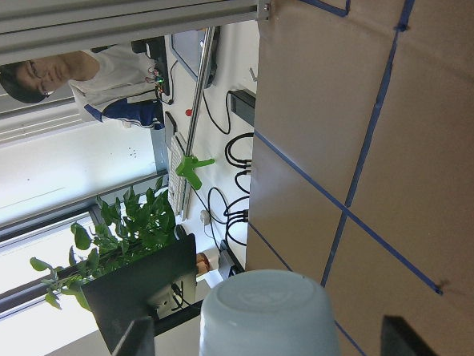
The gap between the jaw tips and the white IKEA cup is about 0.019 m.
